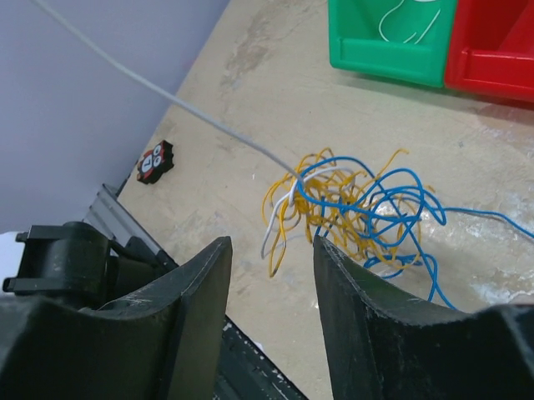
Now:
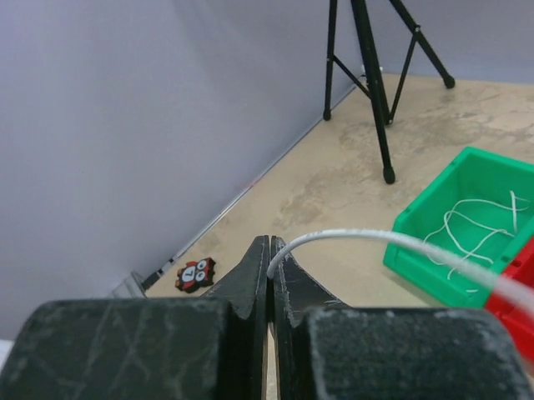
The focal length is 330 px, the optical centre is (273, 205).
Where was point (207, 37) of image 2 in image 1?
out of view
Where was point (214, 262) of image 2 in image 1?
[170, 145]
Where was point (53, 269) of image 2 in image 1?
[13, 197]
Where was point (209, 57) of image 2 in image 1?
out of view
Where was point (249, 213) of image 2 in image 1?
[197, 84]
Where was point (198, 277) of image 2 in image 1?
[155, 163]
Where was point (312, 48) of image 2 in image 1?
out of view
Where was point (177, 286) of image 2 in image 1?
[139, 179]
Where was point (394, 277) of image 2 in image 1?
[351, 81]
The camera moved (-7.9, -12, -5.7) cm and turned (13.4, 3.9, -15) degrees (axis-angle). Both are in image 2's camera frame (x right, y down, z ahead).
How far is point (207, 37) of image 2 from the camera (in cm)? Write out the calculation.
Same point in image 1: out of view, so can't triangulate
Estimated depth ≈ 58.6 cm
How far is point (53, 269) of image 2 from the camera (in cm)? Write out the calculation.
Same point in image 1: (13, 197)
Lens distortion: small
Without the rotation = (13, 197) rotated by (-13.4, -3.9, 15) degrees = (-23, 201)
Parallax in x = -23 - 53 = -76 px
Pixels from centre = -23 - 273 = -296 px
Depth = (focal length · move right - pixels from centre · move ahead) / parallax = (330 · (-7.9) - (-296) · (-5.7)) / (-76) = (-2607 - 1687.2) / (-76) = -4294.2 / (-76) = 56.5 cm
